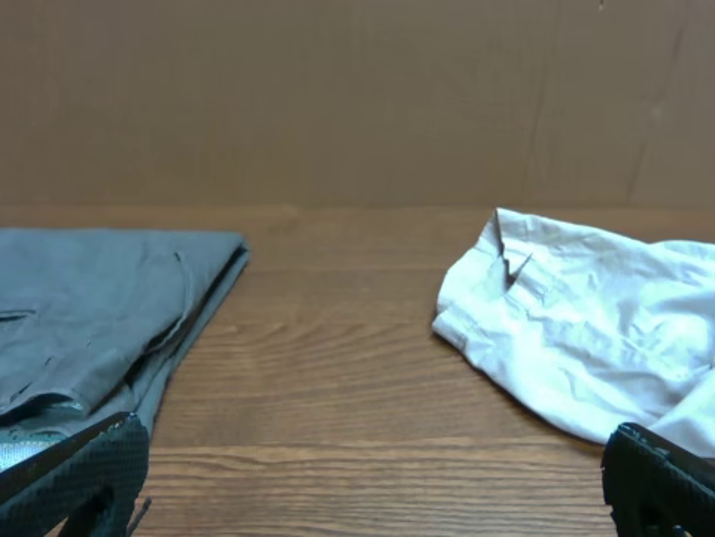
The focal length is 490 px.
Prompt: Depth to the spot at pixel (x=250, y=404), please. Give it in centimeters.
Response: 32.6

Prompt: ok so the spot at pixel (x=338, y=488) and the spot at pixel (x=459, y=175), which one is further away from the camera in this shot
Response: spot at pixel (x=459, y=175)

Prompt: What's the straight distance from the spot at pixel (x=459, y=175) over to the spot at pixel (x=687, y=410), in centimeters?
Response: 39.0

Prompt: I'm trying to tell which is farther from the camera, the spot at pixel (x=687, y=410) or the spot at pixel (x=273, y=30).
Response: spot at pixel (x=273, y=30)

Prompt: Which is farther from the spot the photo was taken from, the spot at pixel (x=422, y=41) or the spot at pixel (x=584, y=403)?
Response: spot at pixel (x=422, y=41)

